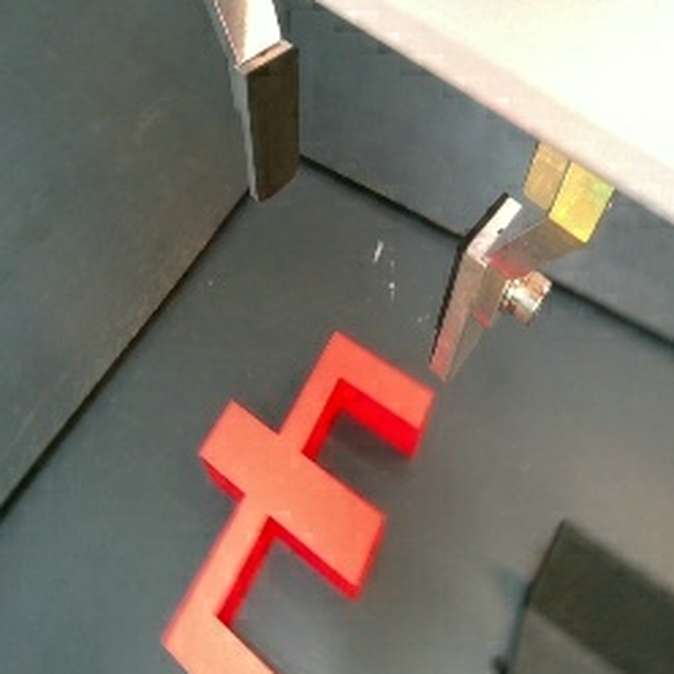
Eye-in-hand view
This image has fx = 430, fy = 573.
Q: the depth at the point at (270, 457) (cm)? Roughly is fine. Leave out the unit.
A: 23
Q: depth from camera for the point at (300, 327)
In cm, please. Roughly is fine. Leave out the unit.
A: 31
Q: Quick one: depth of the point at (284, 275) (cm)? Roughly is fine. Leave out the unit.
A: 33
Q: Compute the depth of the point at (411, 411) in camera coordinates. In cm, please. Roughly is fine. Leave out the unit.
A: 24
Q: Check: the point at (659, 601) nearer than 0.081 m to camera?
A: No
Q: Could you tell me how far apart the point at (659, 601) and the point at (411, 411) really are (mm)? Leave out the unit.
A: 129
